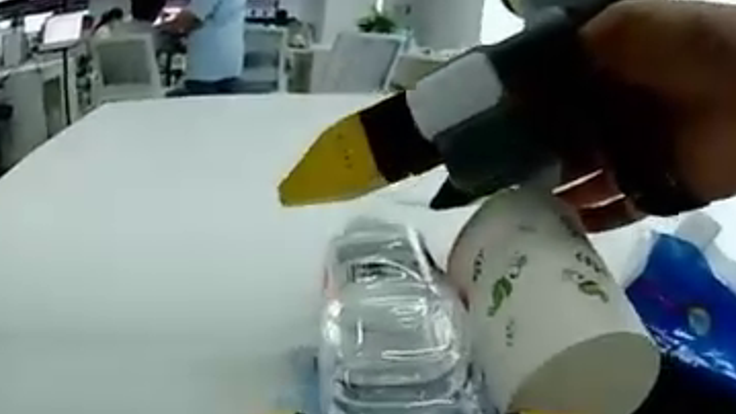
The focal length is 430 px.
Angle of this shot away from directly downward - 67 degrees
